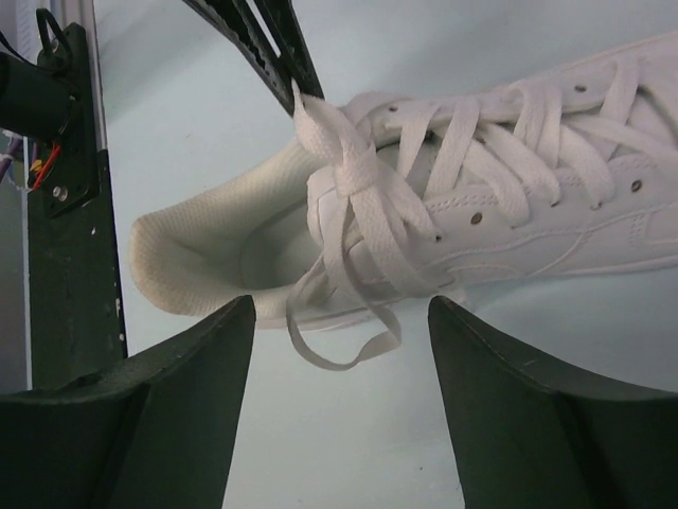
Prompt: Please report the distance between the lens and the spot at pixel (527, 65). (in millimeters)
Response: 218 millimeters

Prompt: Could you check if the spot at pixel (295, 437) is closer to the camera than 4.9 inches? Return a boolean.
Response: false

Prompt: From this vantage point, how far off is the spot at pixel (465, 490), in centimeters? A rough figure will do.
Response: 11 centimeters

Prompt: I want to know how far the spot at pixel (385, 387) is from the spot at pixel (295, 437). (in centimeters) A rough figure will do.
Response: 7 centimeters

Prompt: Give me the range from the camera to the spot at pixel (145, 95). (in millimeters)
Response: 367 millimeters

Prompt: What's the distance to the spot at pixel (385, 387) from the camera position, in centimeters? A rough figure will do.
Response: 23 centimeters

